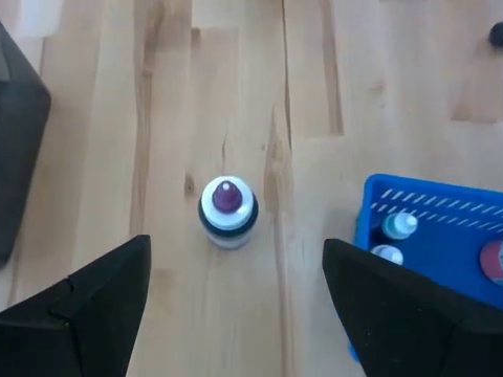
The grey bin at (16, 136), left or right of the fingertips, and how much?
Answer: left: 6.3 inches
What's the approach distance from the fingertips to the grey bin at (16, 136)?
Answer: 6.6 inches
